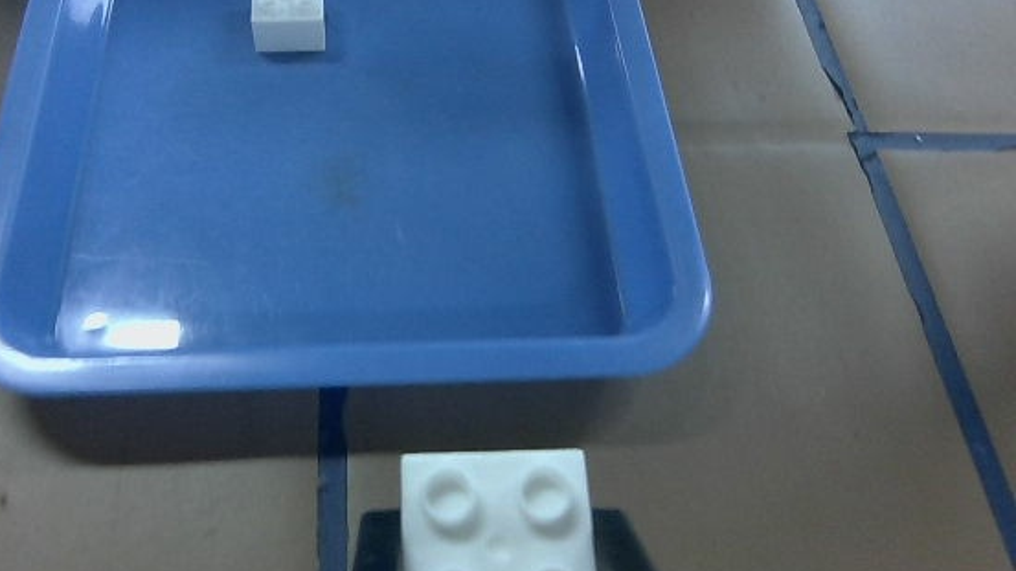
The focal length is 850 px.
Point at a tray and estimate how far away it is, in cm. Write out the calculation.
Pixel: (441, 197)
Edge pixels: (5, 107), (659, 88)
Apparent span = sqrt((659 - 5)**2 + (107 - 88)**2) = 654 px
True span ~ 26.1 cm
Depth = focal length * true span / apparent span = 850 * 26.1 / 654 = 33.9 cm
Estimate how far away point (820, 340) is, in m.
0.33
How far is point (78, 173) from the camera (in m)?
0.35
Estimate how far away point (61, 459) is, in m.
0.29
